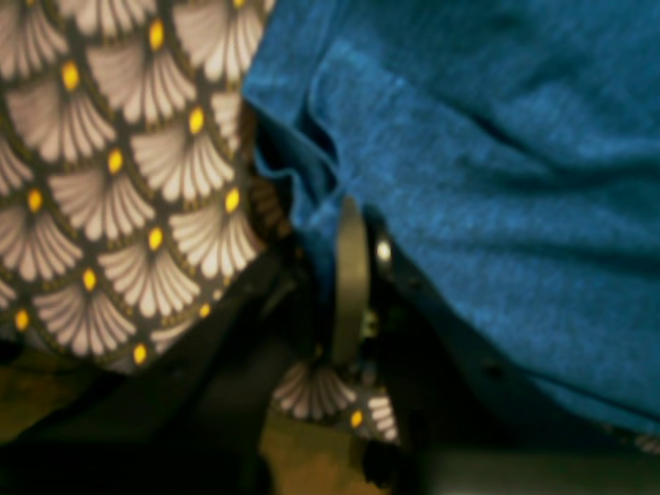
pixel (163,66) depth estimate: 0.116 meters
camera range to pixel (611,124): 0.115 meters
pixel (16,133) z distance from camera: 0.117 meters
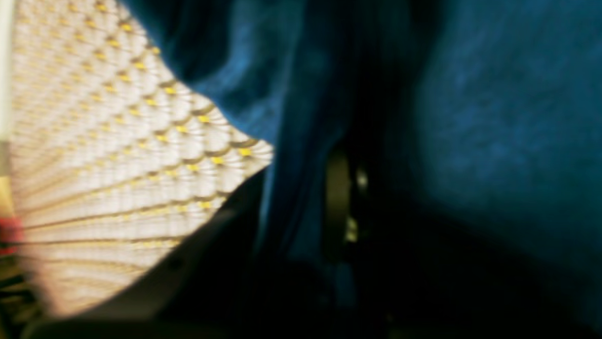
pixel (35,204) depth estimate: 0.453 meters
camera range to pixel (116,79): 0.229 meters
pixel (164,205) z distance from camera: 0.217 meters
